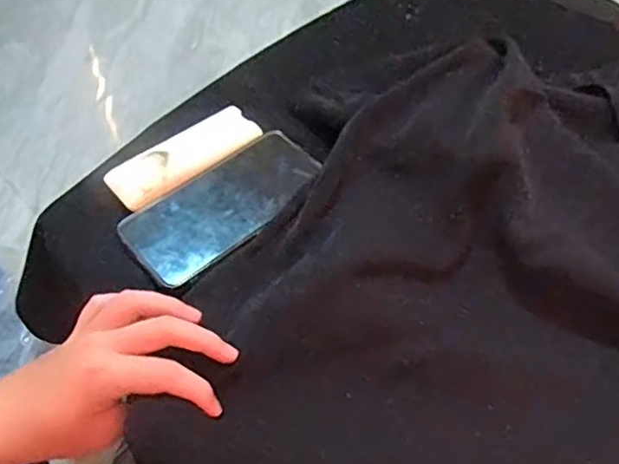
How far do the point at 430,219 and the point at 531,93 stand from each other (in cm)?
12.9

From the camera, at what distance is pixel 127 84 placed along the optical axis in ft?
5.525

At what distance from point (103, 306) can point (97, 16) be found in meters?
1.651

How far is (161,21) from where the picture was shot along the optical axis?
183.5cm

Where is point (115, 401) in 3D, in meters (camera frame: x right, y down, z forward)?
(-0.118, 0.104, 0.370)

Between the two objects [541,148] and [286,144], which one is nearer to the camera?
[541,148]

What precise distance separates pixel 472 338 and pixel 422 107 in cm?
17.5

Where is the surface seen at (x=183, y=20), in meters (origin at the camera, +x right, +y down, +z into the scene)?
(-0.379, -0.631, 1.878)

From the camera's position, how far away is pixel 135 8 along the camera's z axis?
1.861 m

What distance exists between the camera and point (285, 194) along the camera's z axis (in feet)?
1.631

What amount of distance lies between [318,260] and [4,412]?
0.226 m

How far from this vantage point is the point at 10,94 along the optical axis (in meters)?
1.620

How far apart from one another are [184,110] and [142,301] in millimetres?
228

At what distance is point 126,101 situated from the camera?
1.650 m

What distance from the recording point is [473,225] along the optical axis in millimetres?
438

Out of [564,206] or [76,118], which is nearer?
[564,206]

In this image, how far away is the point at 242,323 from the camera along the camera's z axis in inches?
16.68

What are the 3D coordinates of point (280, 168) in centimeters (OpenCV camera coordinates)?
(-2.4, -5.2, 51.5)

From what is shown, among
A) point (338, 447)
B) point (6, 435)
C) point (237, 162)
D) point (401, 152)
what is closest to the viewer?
point (6, 435)

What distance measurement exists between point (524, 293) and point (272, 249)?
0.177 m

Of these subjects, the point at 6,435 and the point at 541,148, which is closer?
the point at 6,435

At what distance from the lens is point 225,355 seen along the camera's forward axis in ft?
1.291

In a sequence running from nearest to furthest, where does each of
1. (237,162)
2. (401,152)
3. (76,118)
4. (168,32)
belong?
1. (401,152)
2. (237,162)
3. (76,118)
4. (168,32)
